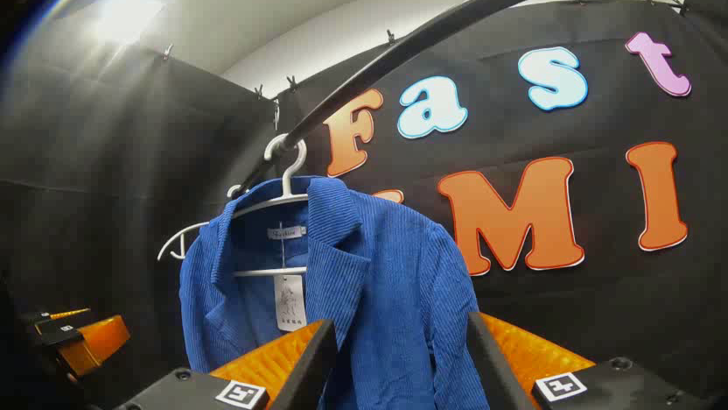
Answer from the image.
<question>The spot at pixel column 220, row 67 or the spot at pixel column 273, row 196: which one is nearer the camera? Tell me briefly.</question>
<answer>The spot at pixel column 273, row 196 is in front.</answer>
<question>how far apart the spot at pixel column 552, row 162 and the spot at pixel column 220, row 67
Tell me briefly.</question>
<answer>They're about 305.1 centimeters apart.</answer>
<question>Which lies at a shorter distance from the camera: the spot at pixel column 552, row 162 or the spot at pixel column 189, row 133? Tell me briefly.</question>
<answer>The nearer one is the spot at pixel column 552, row 162.</answer>
<question>Roughly how much farther back than the spot at pixel column 169, row 203 is the spot at pixel column 239, row 24? Tell me briefly.</question>
<answer>About 86.4 centimeters.</answer>
<question>depth of the spot at pixel column 565, row 108
Tell me briefly.</question>
<answer>Roughly 63.1 centimeters from the viewpoint.</answer>
